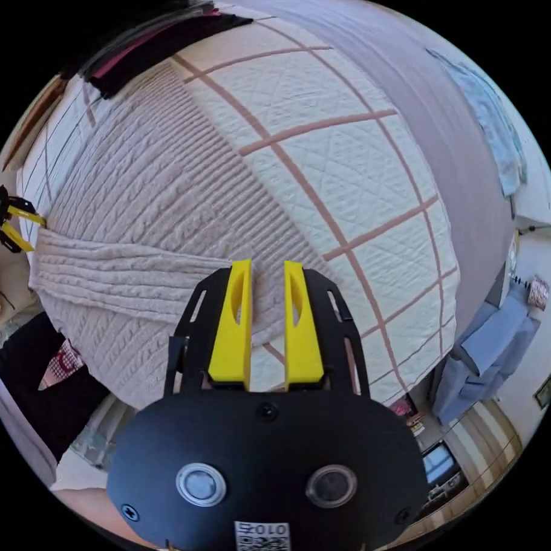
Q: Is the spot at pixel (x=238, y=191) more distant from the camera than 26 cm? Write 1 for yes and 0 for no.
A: 0
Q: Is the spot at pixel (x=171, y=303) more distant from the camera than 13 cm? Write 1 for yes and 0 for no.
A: 1
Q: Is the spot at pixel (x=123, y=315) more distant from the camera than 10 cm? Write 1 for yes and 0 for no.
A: 1
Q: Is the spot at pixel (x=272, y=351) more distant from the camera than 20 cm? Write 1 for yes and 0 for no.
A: 1
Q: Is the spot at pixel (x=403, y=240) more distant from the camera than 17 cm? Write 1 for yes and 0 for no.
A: 1
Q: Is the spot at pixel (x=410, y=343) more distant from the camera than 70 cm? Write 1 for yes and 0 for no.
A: 0
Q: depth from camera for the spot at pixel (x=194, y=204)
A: 17.2 cm
